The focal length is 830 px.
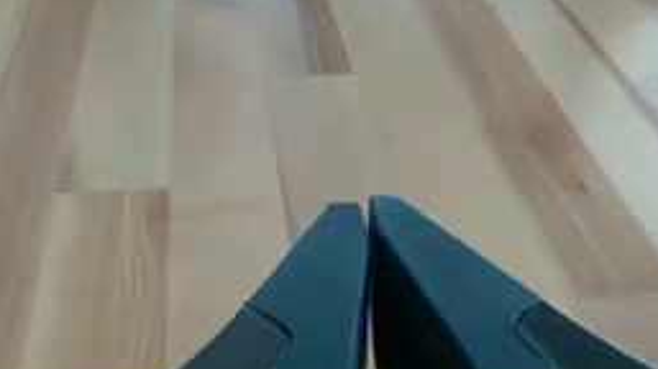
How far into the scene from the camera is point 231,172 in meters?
0.333

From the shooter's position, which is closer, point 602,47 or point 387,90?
point 387,90

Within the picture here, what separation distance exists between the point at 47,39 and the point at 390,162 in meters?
0.192

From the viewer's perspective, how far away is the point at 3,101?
36.4 centimetres

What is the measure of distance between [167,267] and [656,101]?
241 mm

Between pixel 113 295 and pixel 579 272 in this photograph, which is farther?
pixel 579 272

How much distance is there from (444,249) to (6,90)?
327 mm

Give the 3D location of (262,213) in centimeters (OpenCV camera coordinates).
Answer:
(-2.6, 1.0, 31.5)

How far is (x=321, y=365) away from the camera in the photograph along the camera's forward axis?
65 millimetres

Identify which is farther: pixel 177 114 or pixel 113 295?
pixel 177 114

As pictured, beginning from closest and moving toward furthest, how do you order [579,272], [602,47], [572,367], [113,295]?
[572,367], [113,295], [579,272], [602,47]

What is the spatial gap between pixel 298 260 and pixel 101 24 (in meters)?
0.370

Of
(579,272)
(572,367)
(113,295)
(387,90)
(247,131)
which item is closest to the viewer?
(572,367)

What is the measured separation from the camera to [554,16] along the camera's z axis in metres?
0.454

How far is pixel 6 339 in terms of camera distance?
26.2cm

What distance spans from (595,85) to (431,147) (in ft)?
0.327

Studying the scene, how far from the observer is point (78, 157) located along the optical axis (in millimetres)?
335

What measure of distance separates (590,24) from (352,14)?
0.424 ft

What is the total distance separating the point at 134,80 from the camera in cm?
38.4

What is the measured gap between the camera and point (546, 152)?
14.02 inches

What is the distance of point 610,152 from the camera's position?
35.8cm

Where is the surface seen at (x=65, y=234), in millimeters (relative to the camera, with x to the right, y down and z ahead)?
(-96, 18, 300)

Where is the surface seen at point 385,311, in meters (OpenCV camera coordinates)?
(0.006, 0.013, 0.092)
